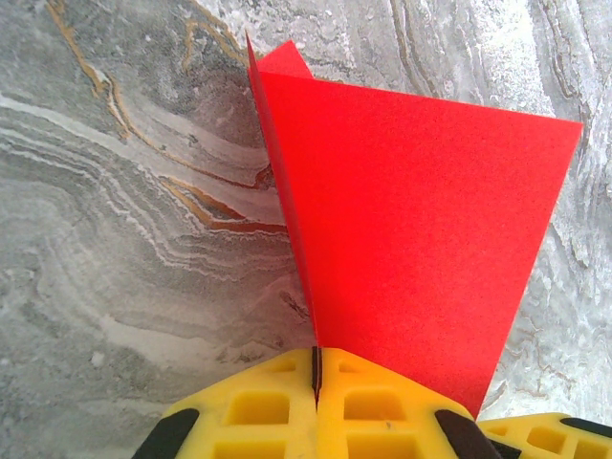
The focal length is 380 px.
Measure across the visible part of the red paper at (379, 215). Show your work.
True span ≈ 7.5 cm
Edges: (277, 178), (530, 270)
Span in pixels = sqrt((530 - 277)^2 + (270 - 178)^2) = 269 px
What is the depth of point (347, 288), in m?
0.099
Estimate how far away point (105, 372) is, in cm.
7.7
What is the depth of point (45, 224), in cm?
6.9
